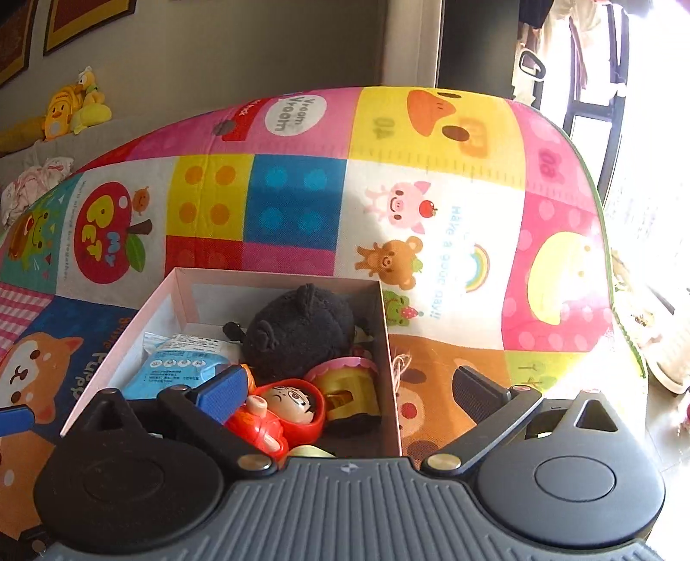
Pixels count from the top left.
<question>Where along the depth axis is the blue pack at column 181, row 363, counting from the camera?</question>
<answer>Looks like 18.8 centimeters.</answer>
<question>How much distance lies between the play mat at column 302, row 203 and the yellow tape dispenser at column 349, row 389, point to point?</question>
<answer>Roughly 19.8 centimeters.</answer>
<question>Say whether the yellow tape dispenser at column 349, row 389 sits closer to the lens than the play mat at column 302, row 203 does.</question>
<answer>Yep.</answer>
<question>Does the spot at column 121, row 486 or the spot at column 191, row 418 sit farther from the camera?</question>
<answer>The spot at column 191, row 418.</answer>
